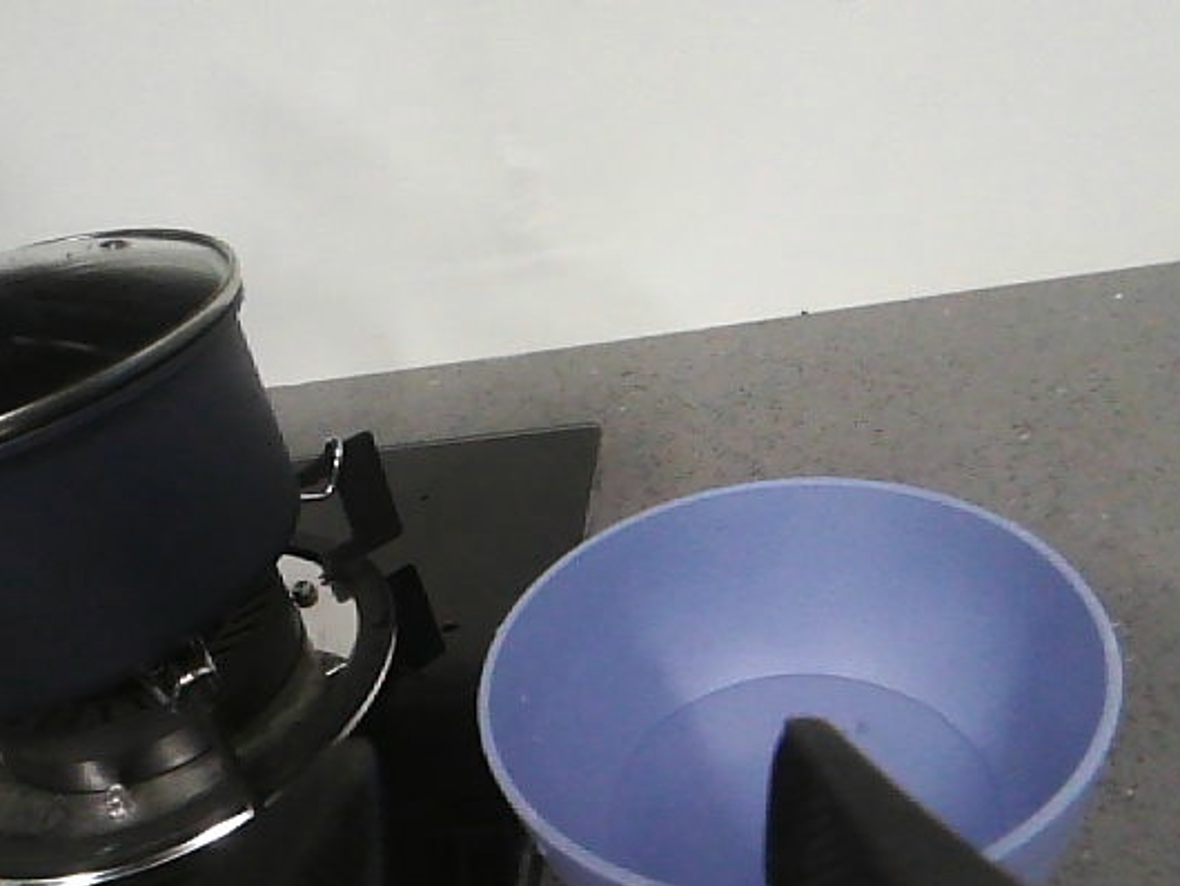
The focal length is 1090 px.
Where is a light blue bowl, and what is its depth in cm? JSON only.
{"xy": [887, 611], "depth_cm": 32.2}
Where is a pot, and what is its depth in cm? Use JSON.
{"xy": [74, 479], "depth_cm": 27.4}
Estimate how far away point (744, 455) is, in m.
0.48
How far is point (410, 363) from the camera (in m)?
0.63
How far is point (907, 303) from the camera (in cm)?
56.8
